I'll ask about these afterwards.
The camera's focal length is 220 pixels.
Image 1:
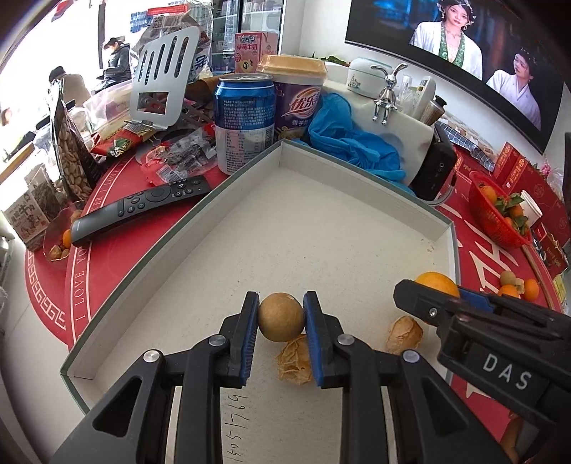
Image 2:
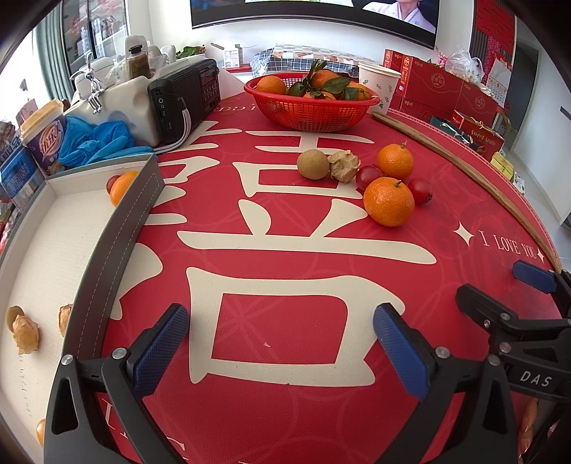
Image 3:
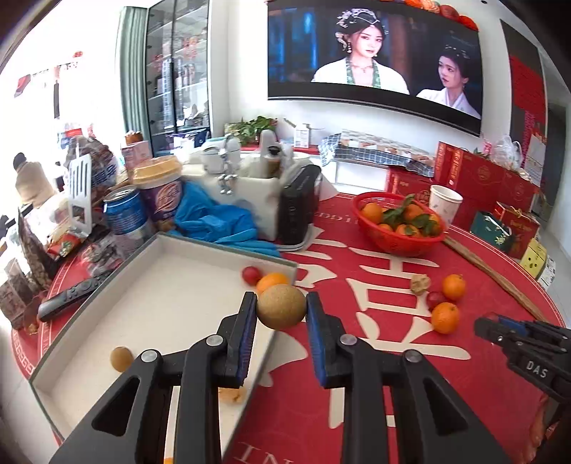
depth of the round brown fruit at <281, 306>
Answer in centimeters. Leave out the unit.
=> 10.7
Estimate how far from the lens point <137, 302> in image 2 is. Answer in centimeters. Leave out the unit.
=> 11.6
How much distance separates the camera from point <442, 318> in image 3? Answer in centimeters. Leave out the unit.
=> 17.8
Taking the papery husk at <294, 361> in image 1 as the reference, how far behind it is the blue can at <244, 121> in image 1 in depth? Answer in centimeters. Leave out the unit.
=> 8.0
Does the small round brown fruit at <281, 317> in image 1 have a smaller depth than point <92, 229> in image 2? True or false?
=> true
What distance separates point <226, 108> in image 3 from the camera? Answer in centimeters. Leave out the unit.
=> 179.0
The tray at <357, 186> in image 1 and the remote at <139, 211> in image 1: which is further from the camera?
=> tray
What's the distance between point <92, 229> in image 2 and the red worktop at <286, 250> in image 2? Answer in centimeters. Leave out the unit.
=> 17.8
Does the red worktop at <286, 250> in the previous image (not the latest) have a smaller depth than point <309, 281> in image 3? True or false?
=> true
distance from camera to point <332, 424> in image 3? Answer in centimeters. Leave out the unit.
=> 12.8
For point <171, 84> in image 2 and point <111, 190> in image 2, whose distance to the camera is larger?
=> point <171, 84> in image 2
